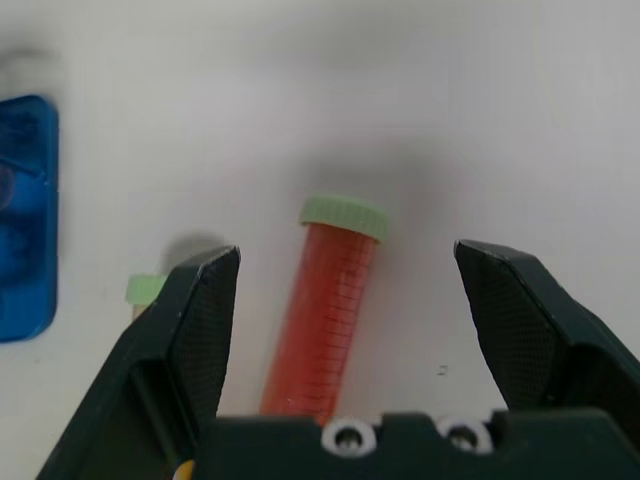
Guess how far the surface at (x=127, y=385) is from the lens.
approx. 57 millimetres
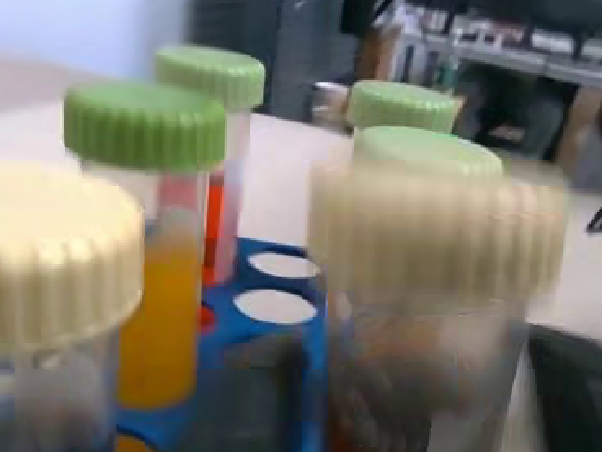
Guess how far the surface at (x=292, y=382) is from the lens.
approx. 92 millimetres
